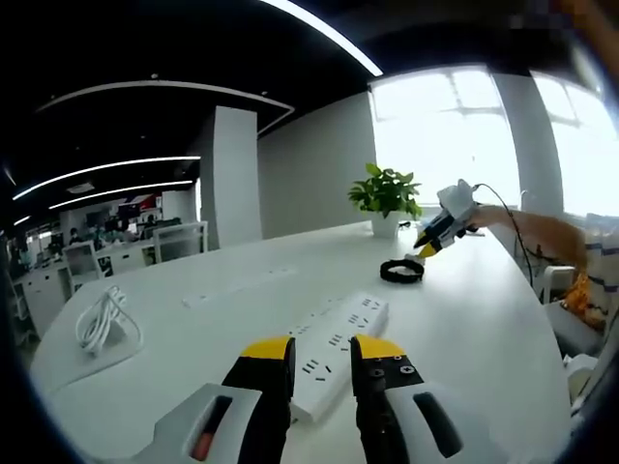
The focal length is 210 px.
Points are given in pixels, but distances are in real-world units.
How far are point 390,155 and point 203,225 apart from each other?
2109mm

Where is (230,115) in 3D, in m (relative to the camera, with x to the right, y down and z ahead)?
(-1.274, -1.840, 2.371)

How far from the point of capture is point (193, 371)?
157 mm

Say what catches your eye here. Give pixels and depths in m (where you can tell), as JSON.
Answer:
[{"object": "potted plant", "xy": [387, 196], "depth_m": 0.862}, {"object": "white coiled cable", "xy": [104, 323]}, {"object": "white desk", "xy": [485, 330]}, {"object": "black coil", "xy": [402, 271]}, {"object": "white power strip", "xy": [340, 340], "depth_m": 0.188}]

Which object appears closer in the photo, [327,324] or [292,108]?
[327,324]

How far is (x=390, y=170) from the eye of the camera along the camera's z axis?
3.002ft

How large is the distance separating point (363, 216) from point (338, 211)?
0.373m

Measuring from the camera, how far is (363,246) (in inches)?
28.97

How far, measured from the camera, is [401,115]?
6.386ft

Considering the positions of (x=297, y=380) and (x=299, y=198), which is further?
(x=299, y=198)

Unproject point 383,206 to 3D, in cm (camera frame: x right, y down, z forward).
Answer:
(29.3, -15.4, 86.4)

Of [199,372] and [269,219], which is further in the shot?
[269,219]

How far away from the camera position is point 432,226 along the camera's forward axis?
443 mm

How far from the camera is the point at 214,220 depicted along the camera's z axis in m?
2.438

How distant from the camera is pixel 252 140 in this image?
2700mm

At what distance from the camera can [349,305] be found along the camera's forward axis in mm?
254

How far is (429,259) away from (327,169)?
2.402 metres

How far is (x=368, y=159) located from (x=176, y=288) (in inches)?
94.27
